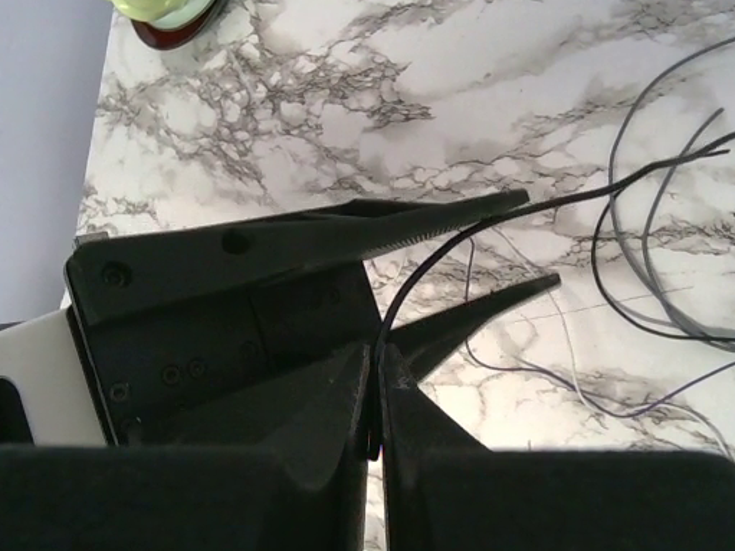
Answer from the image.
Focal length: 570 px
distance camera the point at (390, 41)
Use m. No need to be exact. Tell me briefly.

The point at (390, 41) appears at a camera distance of 0.51m.

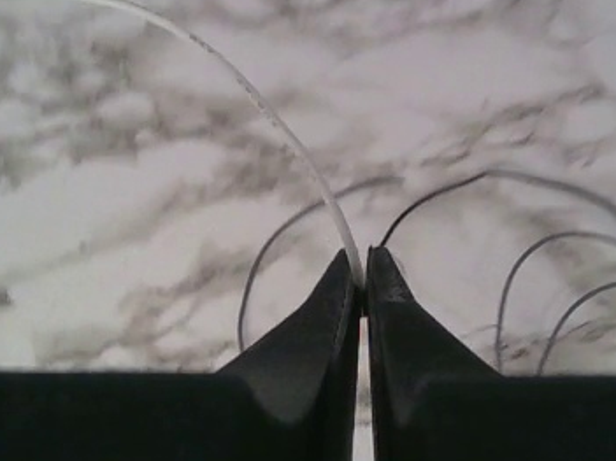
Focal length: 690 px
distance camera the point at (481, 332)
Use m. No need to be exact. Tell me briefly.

The point at (481, 332) appears at a camera distance of 0.40m.

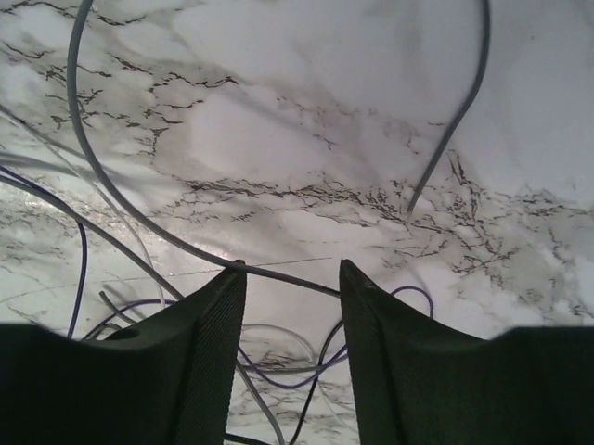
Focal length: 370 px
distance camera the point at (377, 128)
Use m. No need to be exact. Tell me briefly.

The point at (377, 128) appears at a camera distance of 0.17m.

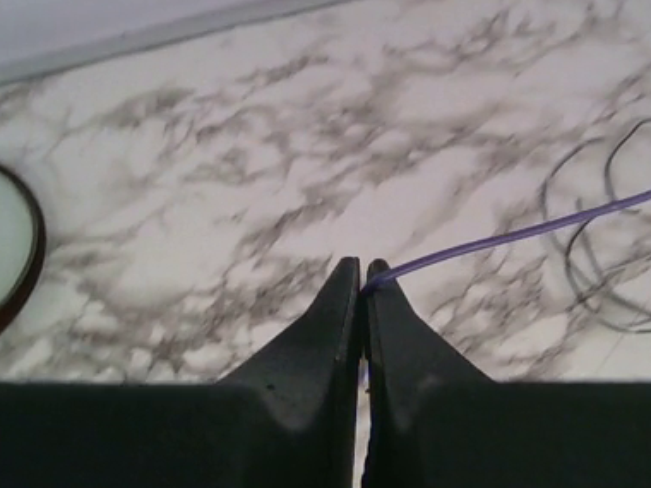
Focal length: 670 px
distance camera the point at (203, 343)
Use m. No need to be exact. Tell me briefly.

The point at (203, 343) appears at a camera distance of 0.59m.

